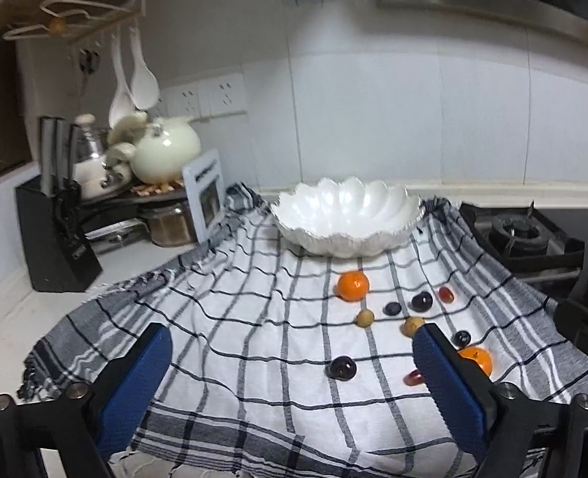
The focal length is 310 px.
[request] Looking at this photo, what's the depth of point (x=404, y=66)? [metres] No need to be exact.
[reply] The depth is 0.58 metres.
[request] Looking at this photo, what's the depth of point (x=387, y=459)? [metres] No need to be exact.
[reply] Maybe 0.22 metres.
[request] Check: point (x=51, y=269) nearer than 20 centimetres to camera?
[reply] No.
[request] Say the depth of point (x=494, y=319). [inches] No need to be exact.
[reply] It's about 13 inches away.
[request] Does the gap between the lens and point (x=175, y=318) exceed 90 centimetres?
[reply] No.
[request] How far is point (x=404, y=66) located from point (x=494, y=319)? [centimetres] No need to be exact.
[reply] The distance is about 54 centimetres.
